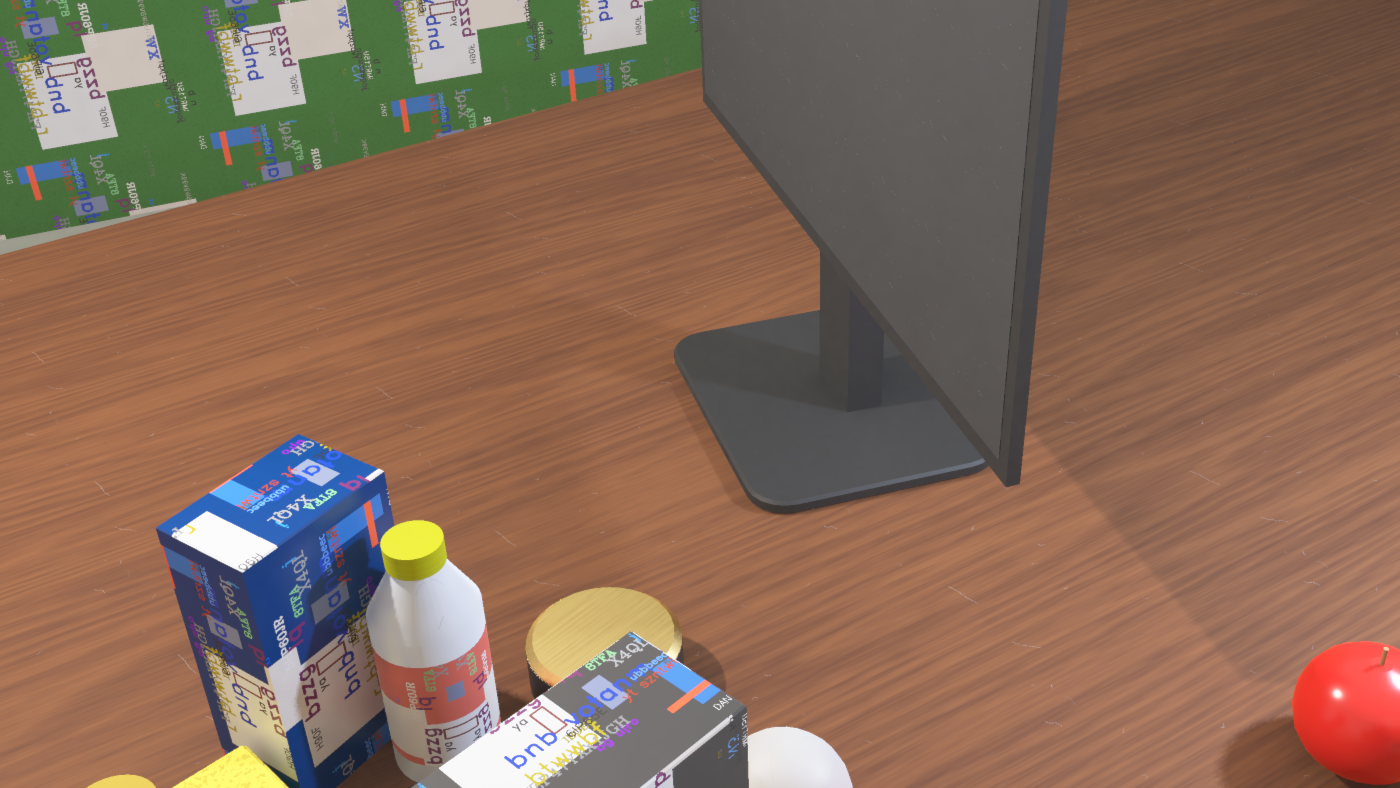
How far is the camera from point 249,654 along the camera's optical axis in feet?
2.348

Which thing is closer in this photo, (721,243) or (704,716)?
(704,716)

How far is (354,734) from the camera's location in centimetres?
78.0

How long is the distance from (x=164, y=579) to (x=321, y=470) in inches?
9.69

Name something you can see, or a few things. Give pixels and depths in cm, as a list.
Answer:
- bottle (430, 651): 72.9 cm

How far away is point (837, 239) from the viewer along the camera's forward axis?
952mm

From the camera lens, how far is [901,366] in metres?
1.077

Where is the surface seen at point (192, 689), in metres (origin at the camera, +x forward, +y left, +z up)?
(0.846, 0.283, -0.165)

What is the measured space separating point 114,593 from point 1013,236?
1.892ft

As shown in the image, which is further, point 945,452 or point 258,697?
point 945,452

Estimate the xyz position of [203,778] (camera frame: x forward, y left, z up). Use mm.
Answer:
(736, 241, -187)

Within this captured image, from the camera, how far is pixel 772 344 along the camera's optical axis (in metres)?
1.108

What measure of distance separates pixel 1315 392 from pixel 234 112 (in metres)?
2.292

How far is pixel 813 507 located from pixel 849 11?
30.5 centimetres

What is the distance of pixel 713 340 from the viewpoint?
3.660ft

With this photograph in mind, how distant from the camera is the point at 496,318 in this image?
46.21 inches

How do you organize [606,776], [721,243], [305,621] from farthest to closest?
[721,243] → [305,621] → [606,776]

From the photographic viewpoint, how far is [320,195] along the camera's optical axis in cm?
136.9
